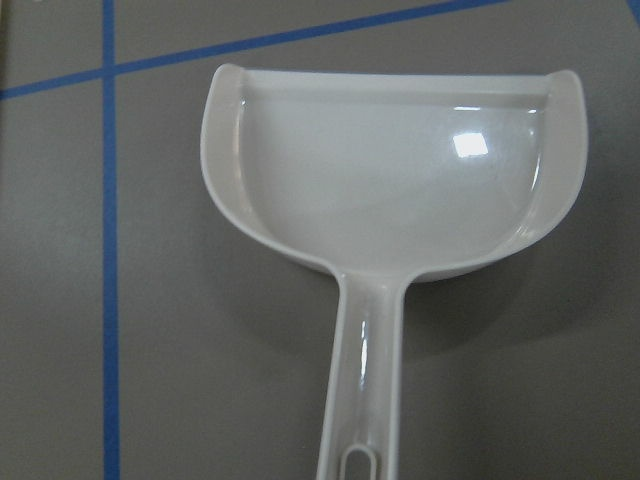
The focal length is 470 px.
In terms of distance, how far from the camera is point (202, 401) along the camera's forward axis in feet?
0.910

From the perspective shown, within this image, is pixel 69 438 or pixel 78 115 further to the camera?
pixel 78 115

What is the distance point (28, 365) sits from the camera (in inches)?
11.66

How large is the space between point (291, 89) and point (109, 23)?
0.566 feet

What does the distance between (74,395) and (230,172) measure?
0.170m

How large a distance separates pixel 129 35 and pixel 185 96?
0.080m

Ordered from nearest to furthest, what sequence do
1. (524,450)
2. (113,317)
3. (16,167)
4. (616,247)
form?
(524,450), (616,247), (113,317), (16,167)

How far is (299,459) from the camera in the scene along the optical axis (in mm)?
262

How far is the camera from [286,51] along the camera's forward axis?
0.346 metres

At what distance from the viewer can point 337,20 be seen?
35.0cm

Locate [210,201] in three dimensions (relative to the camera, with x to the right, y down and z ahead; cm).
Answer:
(-7.5, -2.8, 31.6)

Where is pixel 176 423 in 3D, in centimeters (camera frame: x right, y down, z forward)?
(-8.5, 10.7, 27.5)

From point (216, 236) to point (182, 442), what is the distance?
12.7 cm

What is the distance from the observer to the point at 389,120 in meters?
0.314

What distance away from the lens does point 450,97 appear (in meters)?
0.310

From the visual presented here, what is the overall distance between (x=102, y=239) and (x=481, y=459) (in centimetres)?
27.2

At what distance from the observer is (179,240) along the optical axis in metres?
0.310

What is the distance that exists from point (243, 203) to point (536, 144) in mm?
192

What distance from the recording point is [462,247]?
0.283 meters

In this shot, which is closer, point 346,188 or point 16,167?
point 346,188

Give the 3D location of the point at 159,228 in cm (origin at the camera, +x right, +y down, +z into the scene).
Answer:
(-10.9, -1.0, 31.4)

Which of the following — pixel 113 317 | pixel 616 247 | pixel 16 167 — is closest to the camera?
pixel 616 247
